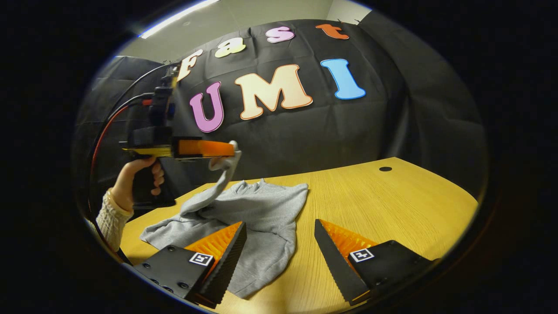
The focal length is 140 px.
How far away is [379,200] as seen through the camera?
25.7 cm

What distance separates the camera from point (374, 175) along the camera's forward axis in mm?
410

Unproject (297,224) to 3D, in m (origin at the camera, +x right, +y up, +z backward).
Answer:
(0.039, -0.155, -0.269)

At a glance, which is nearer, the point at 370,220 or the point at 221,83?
the point at 370,220

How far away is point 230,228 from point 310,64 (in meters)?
0.80

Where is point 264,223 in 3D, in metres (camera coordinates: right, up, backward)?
(-0.034, -0.160, -0.282)

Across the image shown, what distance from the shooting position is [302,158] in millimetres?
680

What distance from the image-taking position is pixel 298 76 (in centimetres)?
58.2

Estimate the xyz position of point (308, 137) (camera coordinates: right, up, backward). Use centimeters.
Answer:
(13.6, 12.3, -64.7)

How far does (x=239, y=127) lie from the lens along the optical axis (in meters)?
0.71

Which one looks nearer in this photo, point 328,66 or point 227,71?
point 328,66

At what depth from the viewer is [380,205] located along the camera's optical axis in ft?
0.79

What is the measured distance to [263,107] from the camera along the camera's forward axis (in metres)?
0.66

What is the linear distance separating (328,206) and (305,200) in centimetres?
8.2

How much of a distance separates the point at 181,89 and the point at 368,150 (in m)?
1.29

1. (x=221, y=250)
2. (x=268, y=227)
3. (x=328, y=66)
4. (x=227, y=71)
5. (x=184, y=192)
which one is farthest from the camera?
(x=184, y=192)

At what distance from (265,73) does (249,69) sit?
0.371 ft

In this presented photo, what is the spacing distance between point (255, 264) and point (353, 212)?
0.23 m

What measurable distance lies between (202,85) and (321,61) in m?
0.74

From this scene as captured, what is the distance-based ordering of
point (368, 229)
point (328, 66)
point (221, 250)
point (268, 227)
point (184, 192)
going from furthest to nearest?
point (184, 192) → point (328, 66) → point (268, 227) → point (368, 229) → point (221, 250)

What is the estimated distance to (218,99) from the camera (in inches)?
26.80

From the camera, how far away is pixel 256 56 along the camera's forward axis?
1.928ft

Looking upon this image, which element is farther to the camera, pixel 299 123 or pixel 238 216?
pixel 299 123
